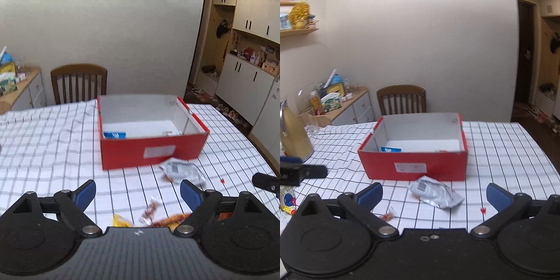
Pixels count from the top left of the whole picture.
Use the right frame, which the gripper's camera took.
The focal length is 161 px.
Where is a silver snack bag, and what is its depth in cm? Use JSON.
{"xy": [436, 193], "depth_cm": 37.0}
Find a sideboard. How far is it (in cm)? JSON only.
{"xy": [352, 108], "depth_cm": 101.9}
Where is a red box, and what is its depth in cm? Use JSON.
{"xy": [415, 167], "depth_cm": 39.6}
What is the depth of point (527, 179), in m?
0.406
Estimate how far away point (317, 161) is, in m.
0.519
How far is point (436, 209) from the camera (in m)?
0.358
